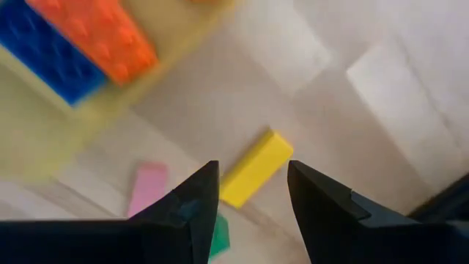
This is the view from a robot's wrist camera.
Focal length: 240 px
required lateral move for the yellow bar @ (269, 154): right
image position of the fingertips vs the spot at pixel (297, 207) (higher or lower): higher
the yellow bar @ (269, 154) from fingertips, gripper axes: 1.7 cm right, 3.2 cm down and 8.6 cm forward
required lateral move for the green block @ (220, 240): left
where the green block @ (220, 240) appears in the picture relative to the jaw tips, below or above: below
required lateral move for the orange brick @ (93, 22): left
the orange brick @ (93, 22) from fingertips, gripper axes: 9.4 cm left, 6.8 cm up and 5.5 cm forward
